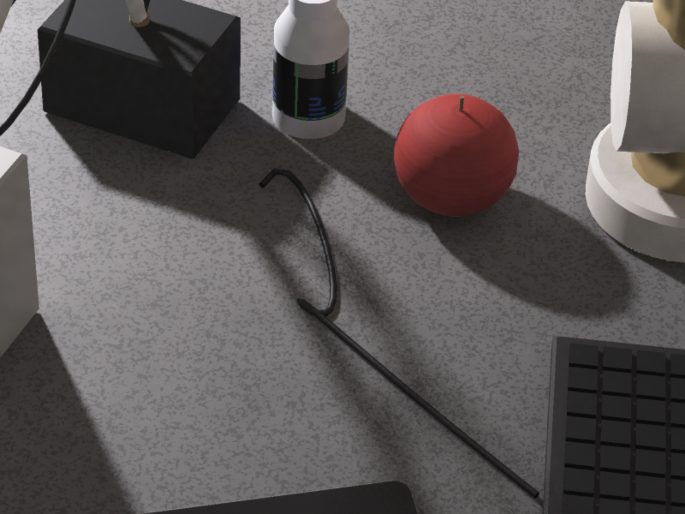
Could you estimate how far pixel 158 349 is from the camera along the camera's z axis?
47.82 inches

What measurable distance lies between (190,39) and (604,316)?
308mm

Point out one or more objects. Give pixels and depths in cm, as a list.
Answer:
- bottle (310, 68): 132.0 cm

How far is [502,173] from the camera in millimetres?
1273

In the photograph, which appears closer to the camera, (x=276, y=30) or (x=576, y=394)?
(x=576, y=394)

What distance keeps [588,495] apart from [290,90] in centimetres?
35.1

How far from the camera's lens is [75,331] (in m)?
1.22

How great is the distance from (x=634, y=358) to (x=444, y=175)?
0.16 metres

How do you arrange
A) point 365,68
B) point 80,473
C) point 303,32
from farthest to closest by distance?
point 365,68 → point 303,32 → point 80,473

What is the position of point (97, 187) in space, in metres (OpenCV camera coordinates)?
(-0.152, -0.043, 1.316)

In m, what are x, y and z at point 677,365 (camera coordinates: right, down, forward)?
(0.189, 0.061, 1.198)

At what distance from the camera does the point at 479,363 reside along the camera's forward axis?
121.7 centimetres

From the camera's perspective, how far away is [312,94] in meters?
1.33

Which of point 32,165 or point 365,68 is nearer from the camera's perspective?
point 32,165

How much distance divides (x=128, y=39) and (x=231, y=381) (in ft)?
0.80

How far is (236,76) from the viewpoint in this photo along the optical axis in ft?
4.47

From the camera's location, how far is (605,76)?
141.8 cm

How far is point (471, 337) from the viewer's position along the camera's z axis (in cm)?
123.2
